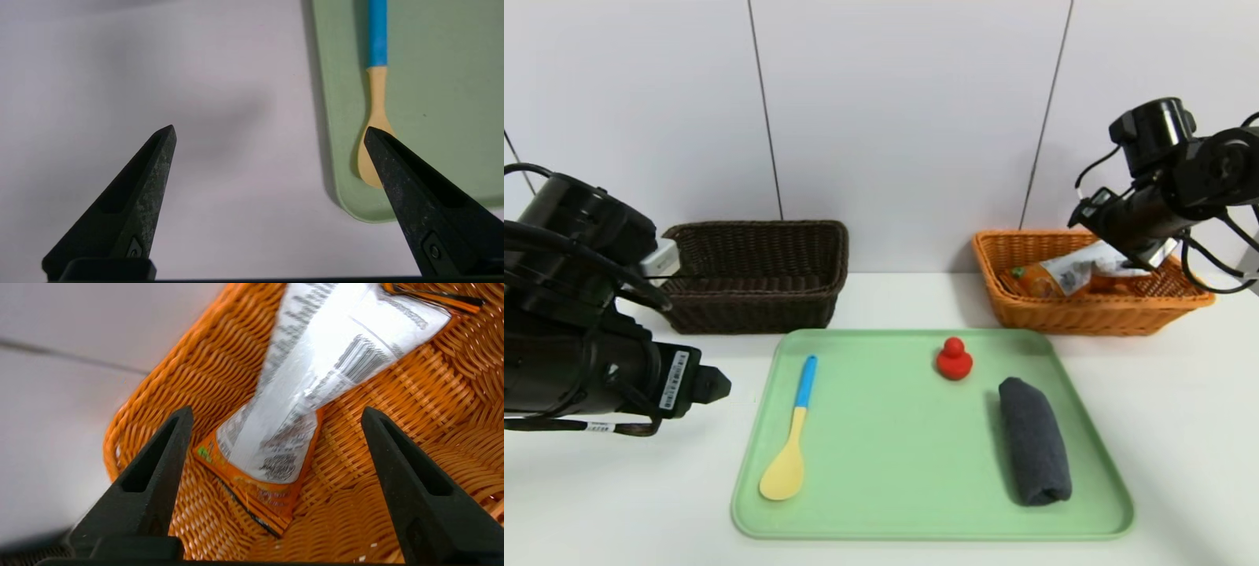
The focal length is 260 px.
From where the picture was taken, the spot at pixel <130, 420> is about 8.5 in away.
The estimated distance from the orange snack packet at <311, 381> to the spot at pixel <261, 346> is 3.3 in.
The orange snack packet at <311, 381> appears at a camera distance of 5.5 in.
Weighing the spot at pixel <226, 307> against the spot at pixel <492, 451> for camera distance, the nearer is the spot at pixel <492, 451>.
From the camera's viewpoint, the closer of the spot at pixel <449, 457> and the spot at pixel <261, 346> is the spot at pixel <449, 457>.
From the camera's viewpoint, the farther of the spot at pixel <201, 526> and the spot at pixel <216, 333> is the spot at pixel <201, 526>.
